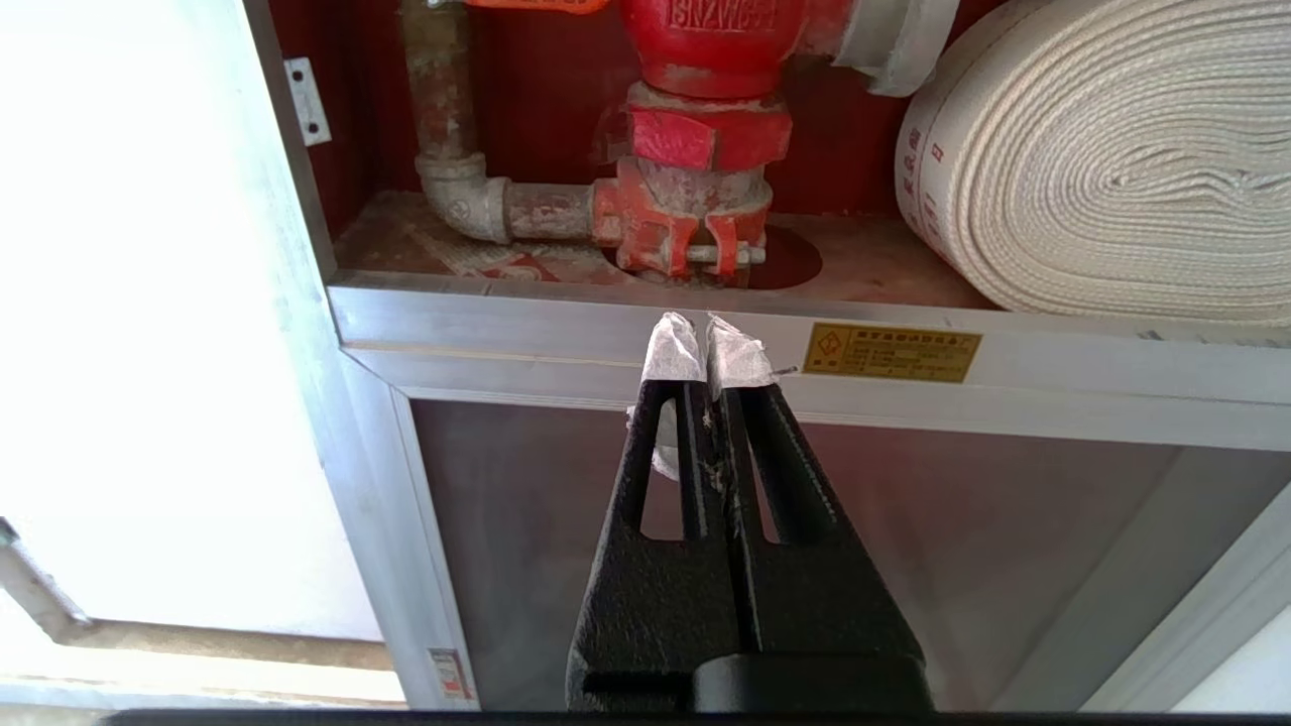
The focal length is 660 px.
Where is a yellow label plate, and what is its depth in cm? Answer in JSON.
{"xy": [858, 351], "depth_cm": 37.0}
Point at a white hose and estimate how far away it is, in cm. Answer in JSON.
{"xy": [1095, 144], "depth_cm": 34.1}
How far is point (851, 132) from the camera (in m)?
0.454
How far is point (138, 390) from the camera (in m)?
0.712
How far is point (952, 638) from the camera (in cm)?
54.8
